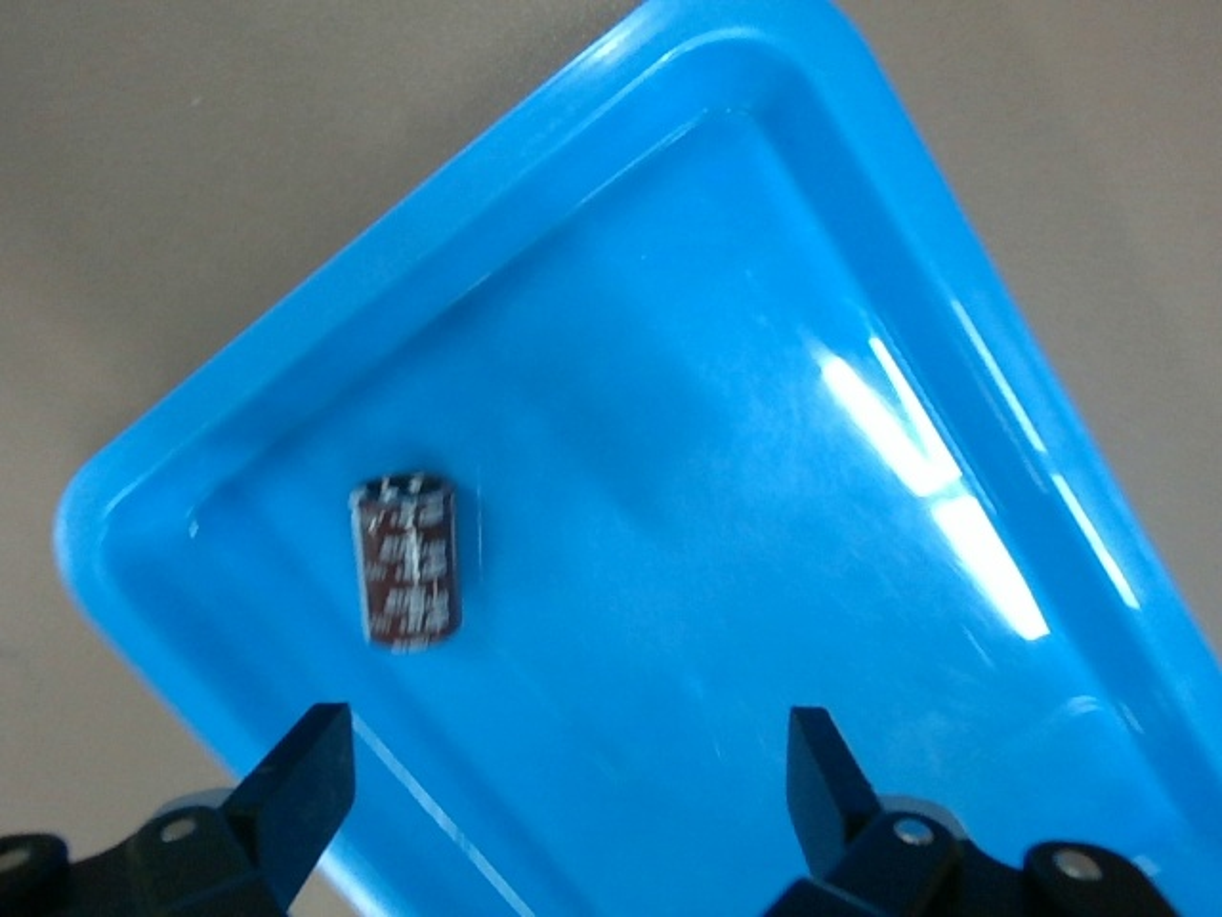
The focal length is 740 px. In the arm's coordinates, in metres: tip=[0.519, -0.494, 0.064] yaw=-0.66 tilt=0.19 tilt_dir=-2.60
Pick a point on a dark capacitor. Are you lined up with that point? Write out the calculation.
Dark capacitor: pixel (405, 558)
Where the gripper would land: (600, 600)
Gap right in the image ≈ -0.052 m
Gap up in the image ≈ 0.026 m
Image right, in the arm's axes = (cos(yaw), sin(yaw)) = (cos(-0.66), sin(-0.66)) = (0.790, -0.613)
Image up, in the arm's axes = (-sin(yaw), cos(yaw)) = (0.613, 0.790)
Move = gap right × image right + gap up × image up = -0.052 × (0.790, -0.613) + 0.026 × (0.613, 0.790) = (-0.025, 0.052) m
New position = tip + move = (0.519, -0.494) + (-0.025, 0.052) = (0.494, -0.442) m
Length of the move = √((-0.025)² + 0.052²) = 0.058 m
Lined up (within 0.02 m)? 0.058 ≥ 0.02, so no
